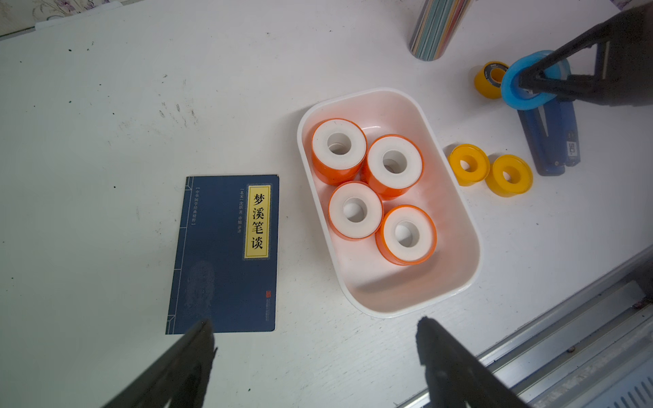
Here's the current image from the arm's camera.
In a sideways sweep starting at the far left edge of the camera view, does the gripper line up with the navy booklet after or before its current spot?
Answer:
before
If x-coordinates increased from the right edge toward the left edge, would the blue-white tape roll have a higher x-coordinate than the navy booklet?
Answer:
no
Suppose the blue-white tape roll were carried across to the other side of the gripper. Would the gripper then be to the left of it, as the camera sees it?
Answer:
no
